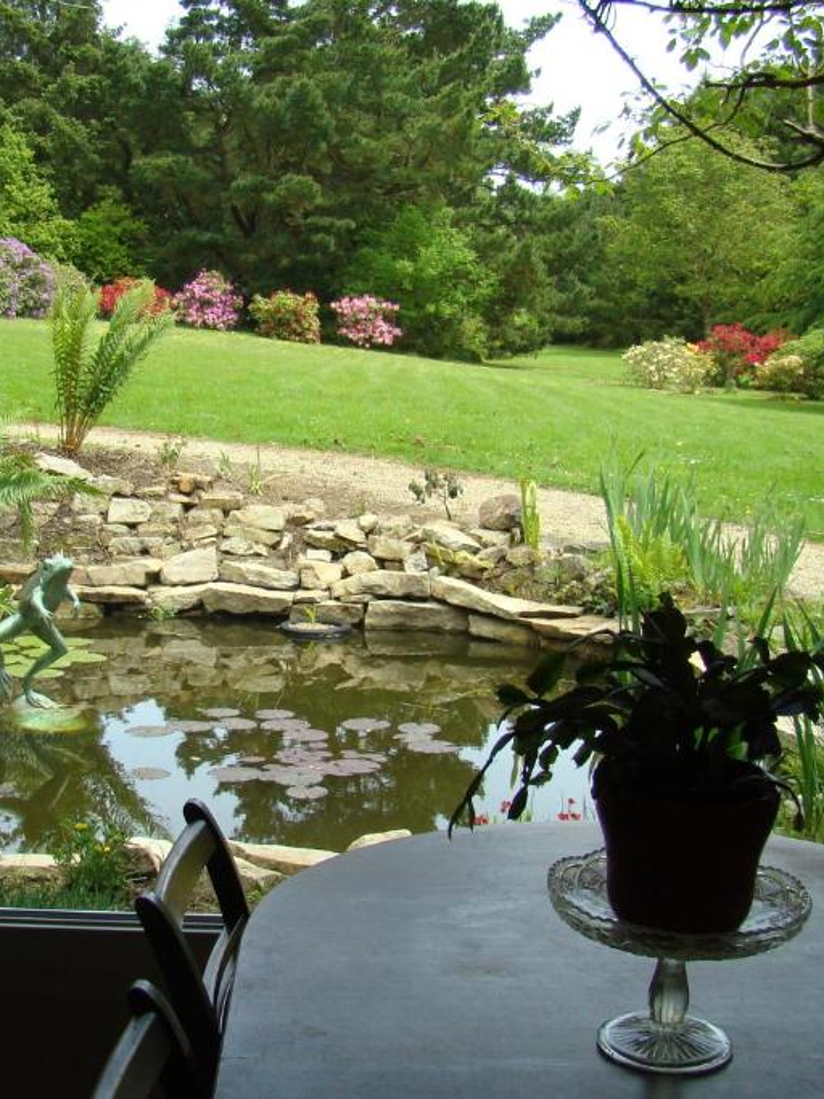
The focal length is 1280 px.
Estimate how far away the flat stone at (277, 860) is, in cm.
275.8
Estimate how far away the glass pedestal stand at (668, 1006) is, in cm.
104.8
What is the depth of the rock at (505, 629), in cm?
448.0
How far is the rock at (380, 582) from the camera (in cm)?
470.3
